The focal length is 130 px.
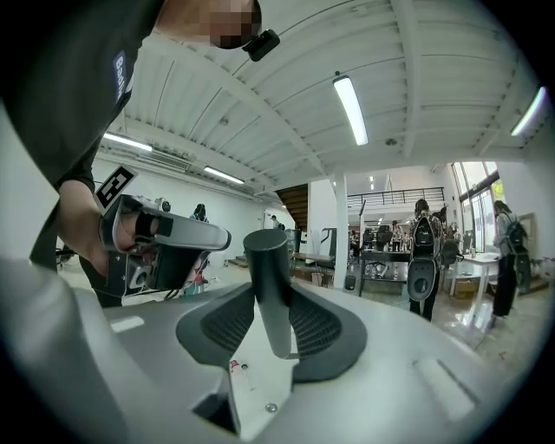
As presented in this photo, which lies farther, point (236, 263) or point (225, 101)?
point (236, 263)

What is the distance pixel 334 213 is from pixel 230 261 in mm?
4356

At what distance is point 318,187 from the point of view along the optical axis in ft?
13.199

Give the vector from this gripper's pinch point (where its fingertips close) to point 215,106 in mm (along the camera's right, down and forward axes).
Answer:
(-912, -1759, 1398)

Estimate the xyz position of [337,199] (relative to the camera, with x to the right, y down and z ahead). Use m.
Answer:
(1.449, -0.463, 2.927)

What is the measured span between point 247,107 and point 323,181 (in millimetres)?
3450

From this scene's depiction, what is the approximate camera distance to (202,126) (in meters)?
1.891

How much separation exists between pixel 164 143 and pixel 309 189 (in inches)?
153.29

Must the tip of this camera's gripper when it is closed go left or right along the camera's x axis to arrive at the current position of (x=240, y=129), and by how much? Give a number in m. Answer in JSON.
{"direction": "left", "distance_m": 0.644}

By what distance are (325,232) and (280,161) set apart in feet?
7.408

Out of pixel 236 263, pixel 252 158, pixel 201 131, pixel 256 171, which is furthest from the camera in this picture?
pixel 236 263

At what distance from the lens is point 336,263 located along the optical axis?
2.712 m

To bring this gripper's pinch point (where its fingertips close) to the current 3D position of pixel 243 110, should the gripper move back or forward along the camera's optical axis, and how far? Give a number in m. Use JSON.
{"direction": "forward", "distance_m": 1.534}

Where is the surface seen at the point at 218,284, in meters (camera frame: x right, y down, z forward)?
(-1.222, 1.392, 2.489)

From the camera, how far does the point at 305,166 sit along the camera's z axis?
3.287 metres

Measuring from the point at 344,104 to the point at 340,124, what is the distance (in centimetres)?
73.0

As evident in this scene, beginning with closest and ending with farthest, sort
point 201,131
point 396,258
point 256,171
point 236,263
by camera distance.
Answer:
1. point 396,258
2. point 201,131
3. point 256,171
4. point 236,263

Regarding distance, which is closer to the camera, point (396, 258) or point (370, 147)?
point (396, 258)

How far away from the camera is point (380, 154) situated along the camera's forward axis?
2296mm

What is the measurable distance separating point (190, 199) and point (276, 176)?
2.915 meters

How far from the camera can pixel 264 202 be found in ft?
19.471

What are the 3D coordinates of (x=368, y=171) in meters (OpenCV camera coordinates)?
(2.099, -1.106, 2.558)

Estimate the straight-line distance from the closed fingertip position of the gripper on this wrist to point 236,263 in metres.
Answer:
4.724

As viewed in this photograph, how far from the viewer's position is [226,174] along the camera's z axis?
3200 mm

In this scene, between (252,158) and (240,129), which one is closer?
(240,129)

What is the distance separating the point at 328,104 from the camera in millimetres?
1434

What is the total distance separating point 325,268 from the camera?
322.2cm
